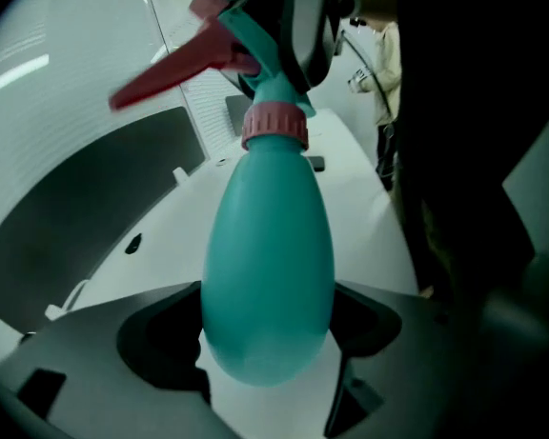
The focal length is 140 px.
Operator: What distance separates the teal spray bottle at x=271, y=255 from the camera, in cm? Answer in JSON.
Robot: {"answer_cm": 6.1}
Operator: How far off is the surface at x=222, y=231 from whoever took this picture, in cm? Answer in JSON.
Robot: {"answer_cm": 6.6}
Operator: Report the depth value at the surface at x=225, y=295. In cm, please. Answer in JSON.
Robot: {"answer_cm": 6.2}
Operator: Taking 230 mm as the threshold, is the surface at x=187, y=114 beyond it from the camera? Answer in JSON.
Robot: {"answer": true}
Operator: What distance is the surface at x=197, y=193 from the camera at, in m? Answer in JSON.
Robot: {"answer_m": 0.353}
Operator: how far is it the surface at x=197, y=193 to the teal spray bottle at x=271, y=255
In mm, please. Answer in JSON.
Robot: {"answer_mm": 367}
